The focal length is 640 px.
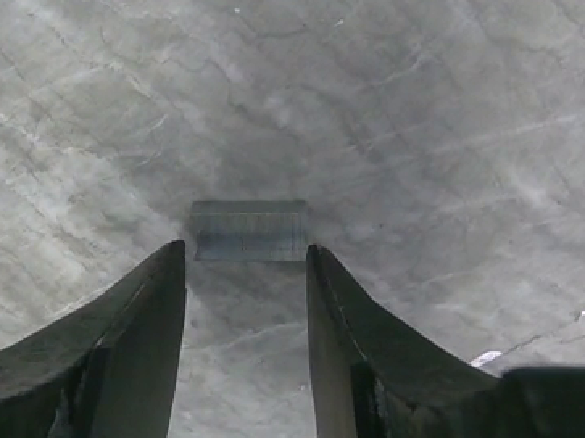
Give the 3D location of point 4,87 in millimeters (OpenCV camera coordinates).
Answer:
(-63, -29, 134)

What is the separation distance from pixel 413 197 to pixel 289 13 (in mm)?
49

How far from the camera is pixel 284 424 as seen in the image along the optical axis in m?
0.181

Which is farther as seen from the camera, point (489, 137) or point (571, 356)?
point (571, 356)

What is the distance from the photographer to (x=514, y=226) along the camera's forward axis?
0.147 meters

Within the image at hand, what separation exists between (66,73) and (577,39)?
0.105 m

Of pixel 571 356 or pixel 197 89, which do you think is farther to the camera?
pixel 571 356

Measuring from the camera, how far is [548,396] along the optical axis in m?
0.034

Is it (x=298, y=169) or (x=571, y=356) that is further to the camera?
(x=571, y=356)

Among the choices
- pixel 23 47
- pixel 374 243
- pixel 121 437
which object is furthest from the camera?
pixel 374 243

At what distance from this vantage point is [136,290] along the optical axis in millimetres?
111

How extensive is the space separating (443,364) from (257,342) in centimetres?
9.1

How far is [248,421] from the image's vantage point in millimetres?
181

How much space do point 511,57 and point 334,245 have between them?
0.057m

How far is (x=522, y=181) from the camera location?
0.141m

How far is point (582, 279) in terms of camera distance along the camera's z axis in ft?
0.502

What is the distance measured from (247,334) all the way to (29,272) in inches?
2.26

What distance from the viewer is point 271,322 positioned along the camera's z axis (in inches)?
6.42

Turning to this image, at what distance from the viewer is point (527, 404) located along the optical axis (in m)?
0.034

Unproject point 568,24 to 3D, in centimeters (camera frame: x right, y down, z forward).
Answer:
(5.4, -3.8, 12.4)

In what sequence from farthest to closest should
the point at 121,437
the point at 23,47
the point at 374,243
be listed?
1. the point at 374,243
2. the point at 23,47
3. the point at 121,437

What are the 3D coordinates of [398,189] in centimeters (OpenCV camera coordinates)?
(2.4, -0.7, 14.3)

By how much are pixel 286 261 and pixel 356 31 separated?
5.7 centimetres
